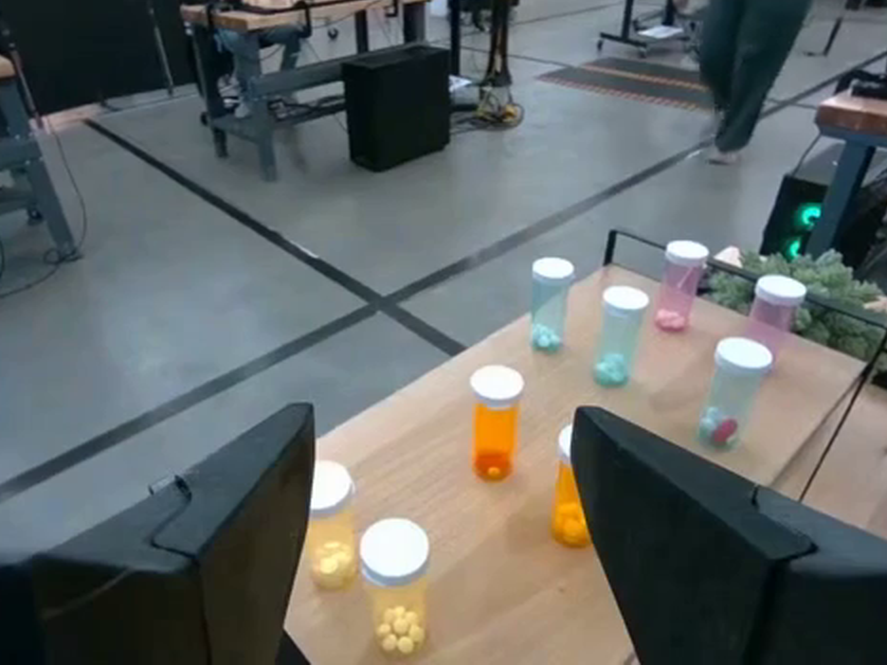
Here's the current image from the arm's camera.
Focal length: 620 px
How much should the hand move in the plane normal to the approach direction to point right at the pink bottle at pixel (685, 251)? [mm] Right by 184 millimetres, down by 37 millimetres.
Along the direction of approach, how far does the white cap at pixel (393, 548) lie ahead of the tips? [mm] Roughly 90 millimetres.
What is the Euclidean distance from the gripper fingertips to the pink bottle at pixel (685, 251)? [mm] Roughly 367 millimetres.
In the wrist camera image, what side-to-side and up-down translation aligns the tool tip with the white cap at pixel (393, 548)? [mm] Left by 13 millimetres, down by 99 millimetres.
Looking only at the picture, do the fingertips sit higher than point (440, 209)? No.
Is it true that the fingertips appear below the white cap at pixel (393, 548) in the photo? No.
